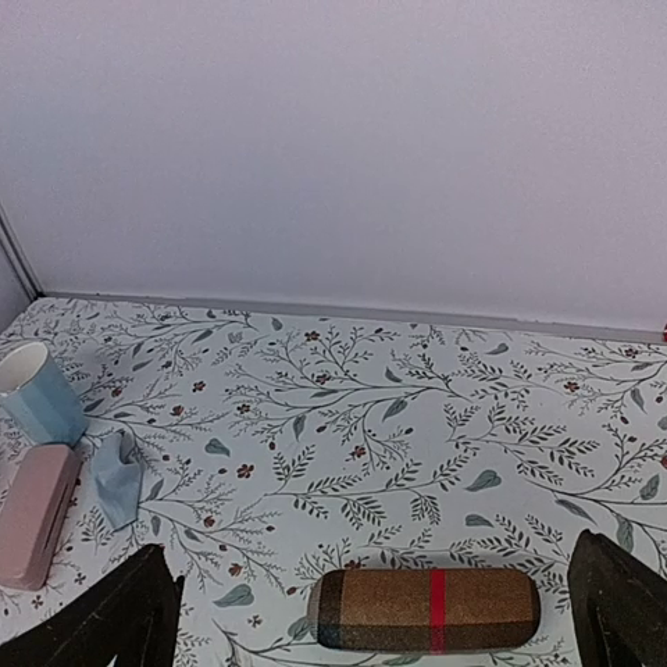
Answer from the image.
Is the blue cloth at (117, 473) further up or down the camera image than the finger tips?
up
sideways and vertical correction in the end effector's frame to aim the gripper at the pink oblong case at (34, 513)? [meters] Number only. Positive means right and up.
[-0.324, -0.225]
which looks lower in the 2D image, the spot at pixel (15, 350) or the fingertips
the fingertips
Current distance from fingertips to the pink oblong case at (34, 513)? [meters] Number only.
0.437
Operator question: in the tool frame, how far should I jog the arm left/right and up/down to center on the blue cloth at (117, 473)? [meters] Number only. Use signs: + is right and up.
[-0.239, -0.203]
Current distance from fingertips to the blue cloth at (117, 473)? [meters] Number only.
0.394
